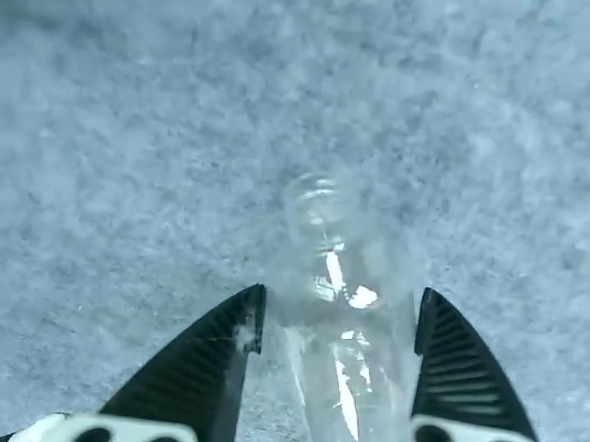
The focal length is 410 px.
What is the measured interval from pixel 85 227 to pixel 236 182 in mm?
61

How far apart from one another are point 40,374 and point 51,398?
0.056 ft

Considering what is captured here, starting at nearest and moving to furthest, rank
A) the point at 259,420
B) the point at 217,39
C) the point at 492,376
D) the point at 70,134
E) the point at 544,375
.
1. the point at 492,376
2. the point at 217,39
3. the point at 70,134
4. the point at 544,375
5. the point at 259,420

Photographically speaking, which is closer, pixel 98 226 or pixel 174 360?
pixel 174 360

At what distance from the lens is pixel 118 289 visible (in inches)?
6.37

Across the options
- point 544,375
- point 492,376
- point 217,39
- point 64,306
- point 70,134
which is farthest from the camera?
point 64,306

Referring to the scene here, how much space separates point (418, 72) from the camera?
104mm

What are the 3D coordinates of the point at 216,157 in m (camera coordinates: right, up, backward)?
(-0.027, 0.019, -0.125)

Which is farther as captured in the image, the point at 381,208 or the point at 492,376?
the point at 381,208

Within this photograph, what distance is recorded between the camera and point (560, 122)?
0.105 meters

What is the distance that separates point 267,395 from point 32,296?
4.19 inches

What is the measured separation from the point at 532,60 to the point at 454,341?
69 millimetres

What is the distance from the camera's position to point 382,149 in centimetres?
11.5

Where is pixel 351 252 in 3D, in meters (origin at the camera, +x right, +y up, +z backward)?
(0.014, -0.009, -0.125)

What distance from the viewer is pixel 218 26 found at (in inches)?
4.15

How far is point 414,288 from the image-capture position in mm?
132

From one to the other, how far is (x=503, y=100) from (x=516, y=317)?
7.3cm

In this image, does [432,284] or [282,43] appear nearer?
[282,43]

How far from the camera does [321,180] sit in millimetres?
123

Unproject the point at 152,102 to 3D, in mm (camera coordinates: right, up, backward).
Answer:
(-43, 34, -118)

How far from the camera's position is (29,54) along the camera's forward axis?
0.383ft

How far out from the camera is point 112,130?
125 mm

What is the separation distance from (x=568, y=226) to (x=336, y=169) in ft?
0.222
